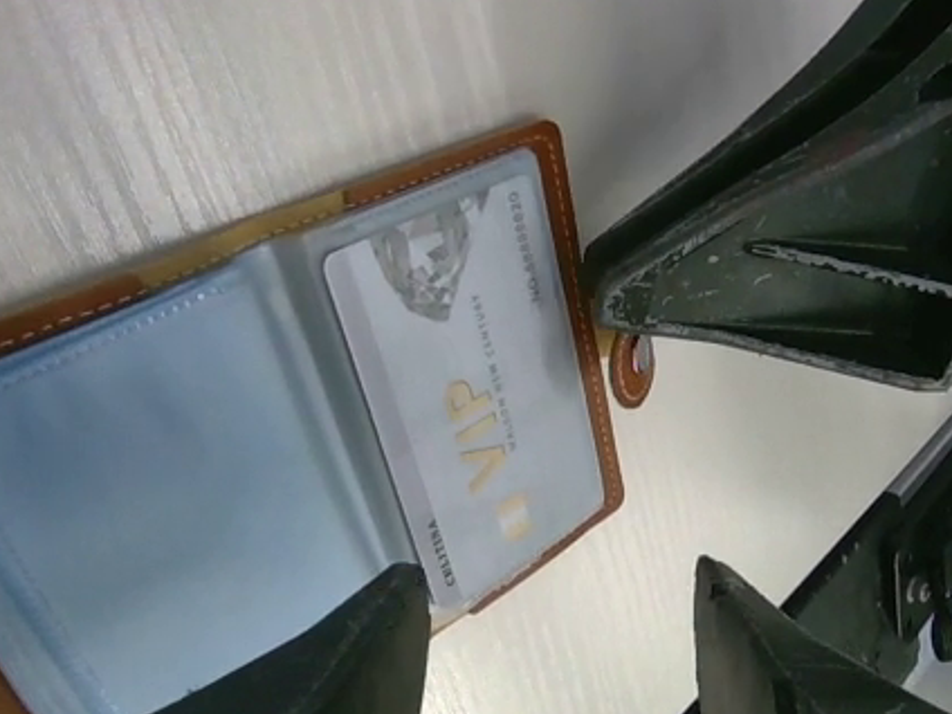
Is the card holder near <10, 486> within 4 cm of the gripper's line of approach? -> No
